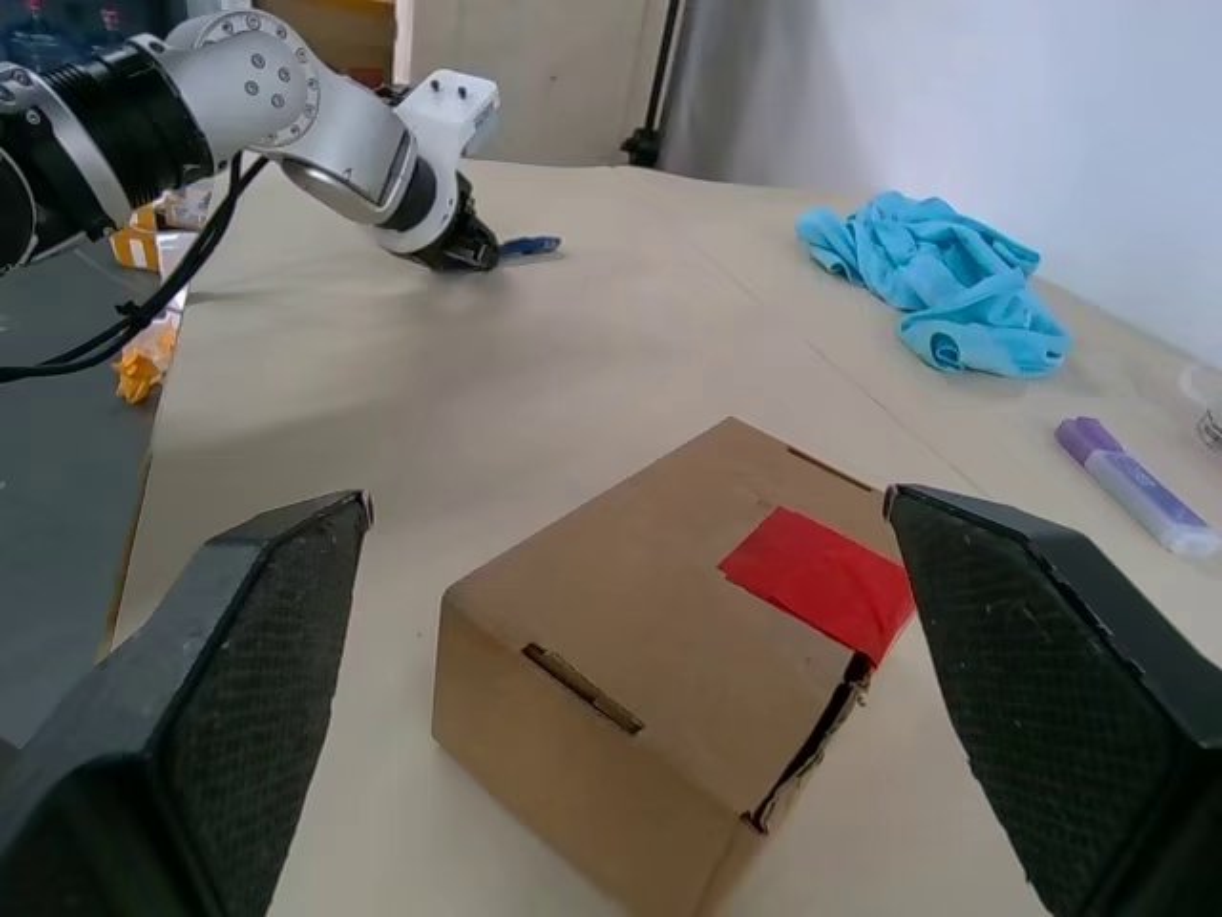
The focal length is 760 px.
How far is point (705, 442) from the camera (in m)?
0.280
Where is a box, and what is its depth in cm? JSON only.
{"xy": [642, 707], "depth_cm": 17.2}
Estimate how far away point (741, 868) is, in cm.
16.3
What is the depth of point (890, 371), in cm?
50.7
